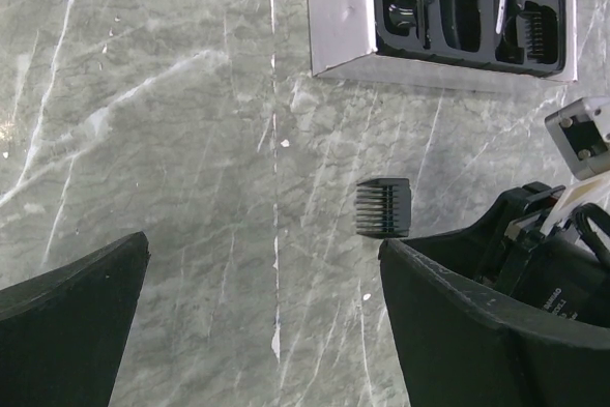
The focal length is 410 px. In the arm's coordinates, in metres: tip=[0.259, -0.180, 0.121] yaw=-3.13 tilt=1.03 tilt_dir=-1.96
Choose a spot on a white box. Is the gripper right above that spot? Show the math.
White box: at (343, 21)
Spot straight below the gripper: (167, 229)
Offset right in the picture ≈ 0.096 m
Offset up in the picture ≈ 0.134 m
Picture right, in the arm's axes = (cos(yaw), sin(yaw)) = (cos(-3.13), sin(-3.13)) = (-1.000, -0.012)
Picture up, in the arm's axes = (-sin(yaw), cos(yaw)) = (0.012, -1.000)
Move = offset right × picture right + offset up × picture up = 0.096 × (-1.000, -0.012) + 0.134 × (0.012, -1.000) = (-0.094, -0.135) m
New position = tip + move = (0.259, -0.180) + (-0.094, -0.135) = (0.165, -0.315) m
Length of the move = √((-0.094)² + (-0.135)²) = 0.165 m
Lined up (within 0.02 m)? 0.165 ≥ 0.02, so no
